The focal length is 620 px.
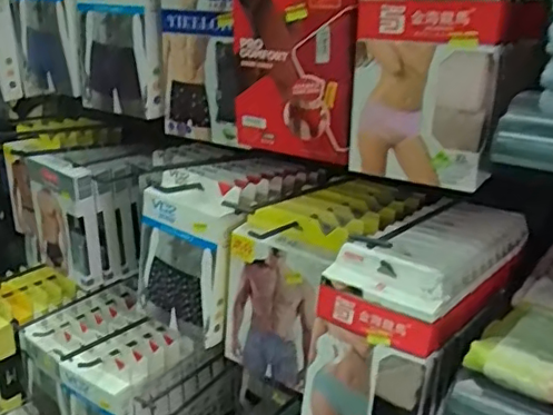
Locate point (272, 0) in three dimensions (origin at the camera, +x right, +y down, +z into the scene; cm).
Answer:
(-0.6, -20.1, 60.3)

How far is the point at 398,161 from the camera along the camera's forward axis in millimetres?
586

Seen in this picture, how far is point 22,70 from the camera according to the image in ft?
3.01

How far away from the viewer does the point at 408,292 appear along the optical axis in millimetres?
610

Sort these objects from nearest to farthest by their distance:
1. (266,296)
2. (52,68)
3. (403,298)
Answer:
1. (403,298)
2. (266,296)
3. (52,68)

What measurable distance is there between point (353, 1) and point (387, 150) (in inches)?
5.43

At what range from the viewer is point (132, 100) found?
81.2 centimetres

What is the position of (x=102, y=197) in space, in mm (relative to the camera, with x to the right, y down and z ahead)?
(-278, -16, 960)

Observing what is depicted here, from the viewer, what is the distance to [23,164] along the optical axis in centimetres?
108.5

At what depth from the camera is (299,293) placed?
2.385 ft

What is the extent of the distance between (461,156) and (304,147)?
155 mm

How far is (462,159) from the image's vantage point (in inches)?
21.97

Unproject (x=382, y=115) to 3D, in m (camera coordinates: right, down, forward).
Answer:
(0.092, -0.083, 0.576)

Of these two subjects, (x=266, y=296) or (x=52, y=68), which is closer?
(x=266, y=296)

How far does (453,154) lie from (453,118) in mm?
30

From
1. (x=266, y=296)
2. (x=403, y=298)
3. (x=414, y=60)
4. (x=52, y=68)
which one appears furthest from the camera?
(x=52, y=68)

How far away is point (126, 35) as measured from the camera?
2.548 ft

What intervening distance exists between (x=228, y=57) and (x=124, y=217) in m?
0.41

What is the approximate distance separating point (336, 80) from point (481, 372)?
28.8cm

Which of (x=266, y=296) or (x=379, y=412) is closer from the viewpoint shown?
(x=379, y=412)

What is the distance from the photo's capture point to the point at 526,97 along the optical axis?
0.51 m

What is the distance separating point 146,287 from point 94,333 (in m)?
0.25

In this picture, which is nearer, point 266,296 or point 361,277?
point 361,277
